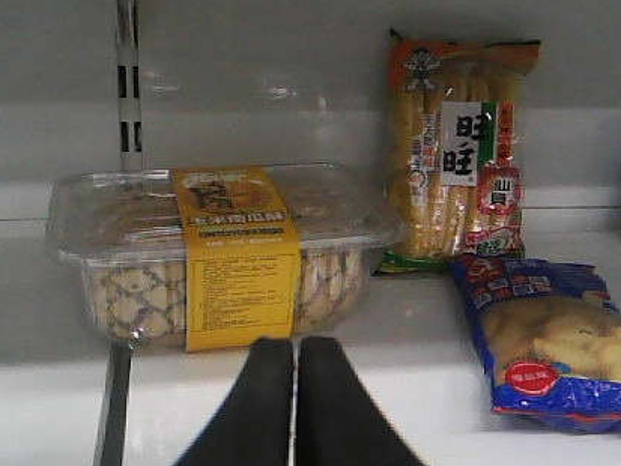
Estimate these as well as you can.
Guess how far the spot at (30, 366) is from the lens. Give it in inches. 19.8in
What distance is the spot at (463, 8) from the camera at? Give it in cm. 65.3cm
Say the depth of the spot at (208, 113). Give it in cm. 65.6cm
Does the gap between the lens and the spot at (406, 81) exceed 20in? Yes
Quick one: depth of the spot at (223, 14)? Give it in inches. 24.4in
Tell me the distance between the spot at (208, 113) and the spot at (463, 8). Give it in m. 0.246m
